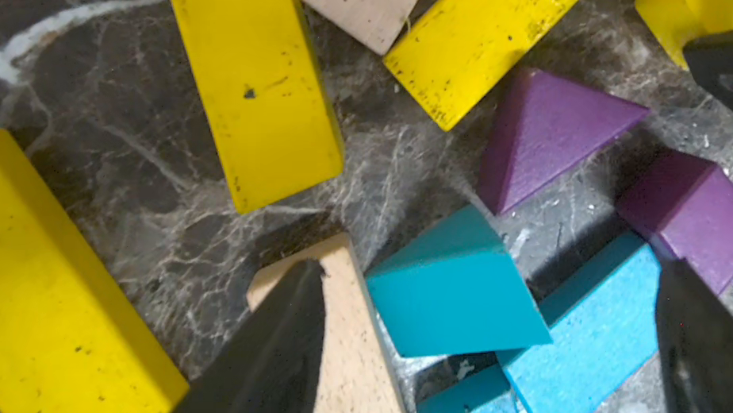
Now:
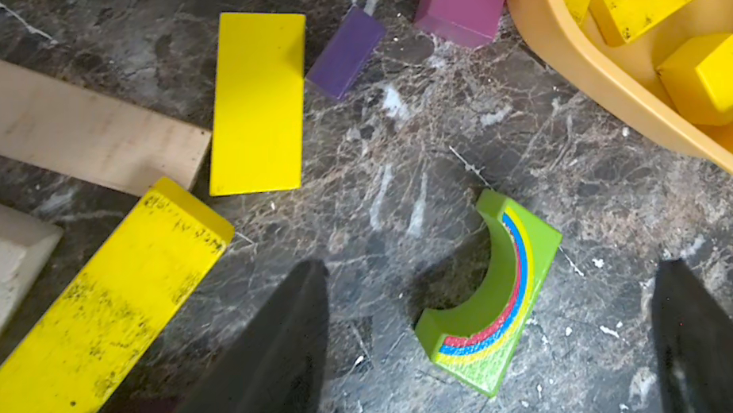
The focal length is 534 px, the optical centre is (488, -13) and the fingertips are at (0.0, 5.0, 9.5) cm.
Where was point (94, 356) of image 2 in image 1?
[531, 0]
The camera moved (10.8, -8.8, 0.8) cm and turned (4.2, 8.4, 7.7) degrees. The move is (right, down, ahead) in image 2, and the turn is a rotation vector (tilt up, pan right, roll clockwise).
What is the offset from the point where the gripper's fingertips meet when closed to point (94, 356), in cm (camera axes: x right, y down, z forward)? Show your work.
In image 1: (531, 0)
Lens distortion: small
Corrected for the turn = (531, 0) rotated by (-4.2, -8.4, -7.7) degrees = (457, 39)
Disparity in x = 457 - 94 = 363 px
Pixels from centre = 457 - 488 = -31 px
Depth = (focal length * move right - pixels from centre * move ahead) / disparity = (534 * 10.8 - (-31) * 0.8) / 363 = (5767.2 - (-24.8)) / 363 = 5792 / 363 = 16.0 cm
Right of the camera ~ -11.8 cm
Down from the camera ~ 10.4 cm
Offset = (right, down, depth) - fingertips = (-11.8, 10.4, 16.0) - (0.0, 5.0, 9.5) = (-11.8, 5.4, 6.5) cm
Is that point where the fingertips would close? no
